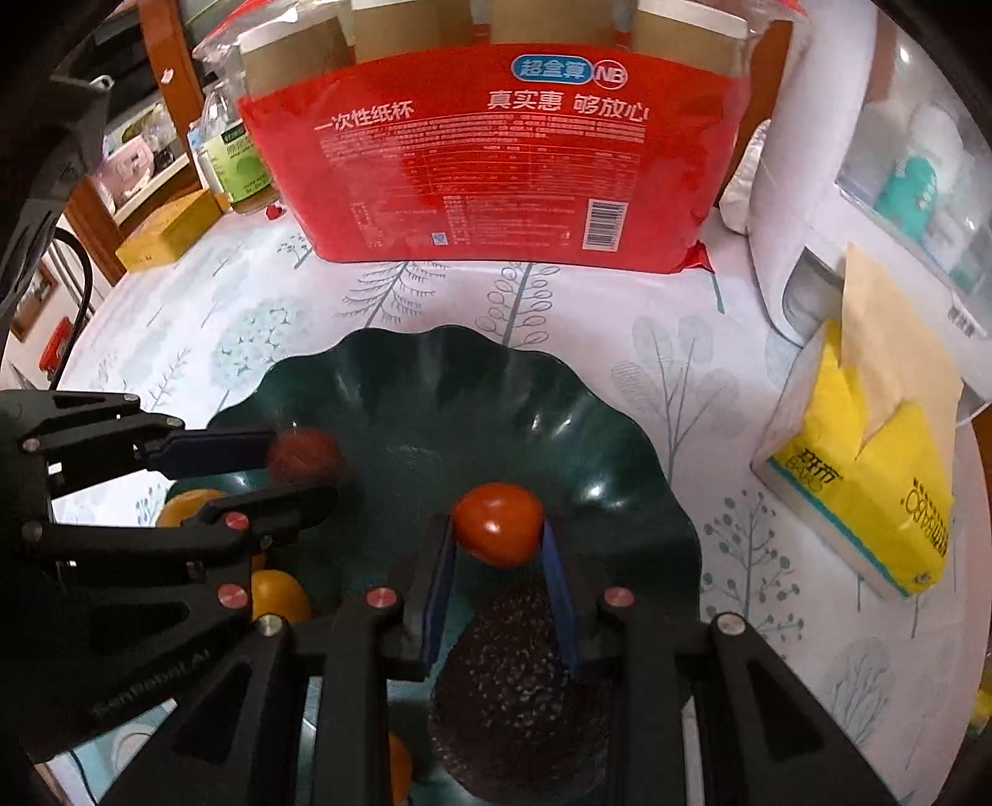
Prompt: If this photo were printed mirror-reversed across a two-page spread, which page would the small orange seen at (277, 594) be on, right or left?
Response: right

Prompt: Would pushing the small orange seen at (277, 594) to the right, as seen from the camera, move it toward the red tomato seen at (497, 519)?
Response: yes

